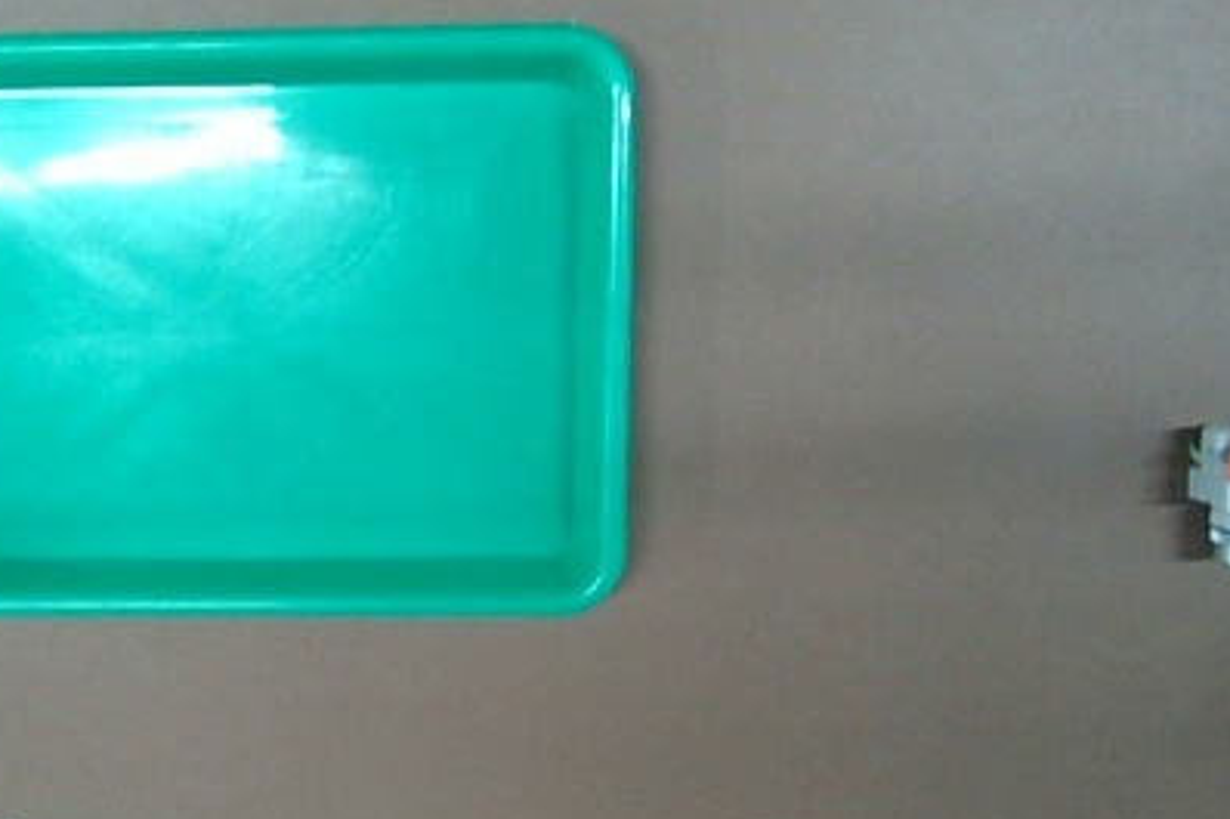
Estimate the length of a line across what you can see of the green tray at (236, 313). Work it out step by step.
Real span ≈ 25.1 cm
Opposite edges: (233, 32), (233, 613)
Apparent span = 613 − 32 = 581 px
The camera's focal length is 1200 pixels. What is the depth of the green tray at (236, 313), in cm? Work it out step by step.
Distance from the camera = focal length × real span / apparent span = 1200 × 25.1 / 581 = 51.8 cm
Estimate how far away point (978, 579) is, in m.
0.560
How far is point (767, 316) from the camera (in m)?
0.534
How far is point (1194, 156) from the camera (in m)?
0.515
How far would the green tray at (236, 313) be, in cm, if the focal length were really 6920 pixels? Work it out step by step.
Distance from the camera = focal length × real span / apparent span = 6920 × 25.1 / 581 = 299.0 cm
